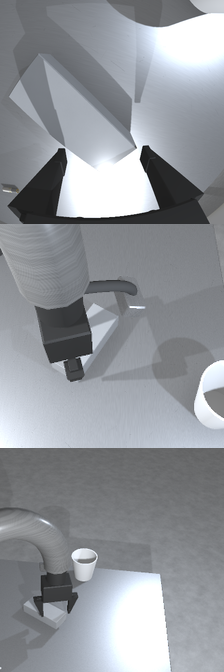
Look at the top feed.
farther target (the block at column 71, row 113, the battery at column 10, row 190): The battery
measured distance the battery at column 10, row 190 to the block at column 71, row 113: 24.0 cm
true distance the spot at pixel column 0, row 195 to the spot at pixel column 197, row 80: 46.5 cm
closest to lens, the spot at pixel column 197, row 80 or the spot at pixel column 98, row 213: The spot at pixel column 197, row 80
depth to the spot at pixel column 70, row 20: 10.6 cm
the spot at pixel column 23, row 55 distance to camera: 11.0 cm
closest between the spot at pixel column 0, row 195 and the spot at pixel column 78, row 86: The spot at pixel column 78, row 86
